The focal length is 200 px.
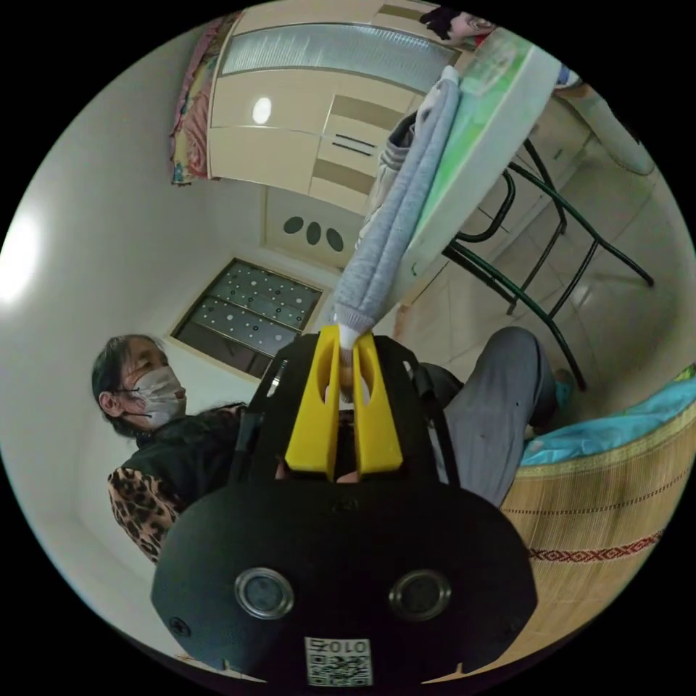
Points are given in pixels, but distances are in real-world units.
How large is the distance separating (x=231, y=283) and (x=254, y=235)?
0.78 m

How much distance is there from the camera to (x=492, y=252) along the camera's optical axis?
47.29 inches

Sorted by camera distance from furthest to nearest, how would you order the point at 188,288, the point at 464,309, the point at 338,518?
1. the point at 188,288
2. the point at 464,309
3. the point at 338,518

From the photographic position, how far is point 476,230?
1116 mm

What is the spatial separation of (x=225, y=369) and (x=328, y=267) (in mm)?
2041

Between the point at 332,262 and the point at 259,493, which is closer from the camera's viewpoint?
the point at 259,493

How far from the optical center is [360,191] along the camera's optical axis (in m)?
1.16

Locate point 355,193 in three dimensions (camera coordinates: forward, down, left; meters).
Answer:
(1.187, -1.160, -0.067)

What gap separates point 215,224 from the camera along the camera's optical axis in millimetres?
2346

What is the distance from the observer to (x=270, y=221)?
7.585 ft

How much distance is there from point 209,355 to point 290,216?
79.92 inches

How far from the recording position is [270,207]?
6.900ft

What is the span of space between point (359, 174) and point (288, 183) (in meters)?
0.56

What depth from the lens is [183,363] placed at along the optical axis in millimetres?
1977

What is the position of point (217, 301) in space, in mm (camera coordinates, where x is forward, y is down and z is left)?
(2453, -750, 1794)

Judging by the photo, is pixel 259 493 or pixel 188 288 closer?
pixel 259 493

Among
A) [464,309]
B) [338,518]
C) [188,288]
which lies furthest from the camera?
[188,288]

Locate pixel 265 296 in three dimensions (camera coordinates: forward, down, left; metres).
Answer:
(2.748, -0.843, 1.171)

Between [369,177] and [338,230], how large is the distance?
51.65 inches

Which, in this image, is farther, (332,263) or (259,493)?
(332,263)

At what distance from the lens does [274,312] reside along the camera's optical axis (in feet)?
8.87

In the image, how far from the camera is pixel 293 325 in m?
2.73

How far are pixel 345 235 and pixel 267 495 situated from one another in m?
2.77
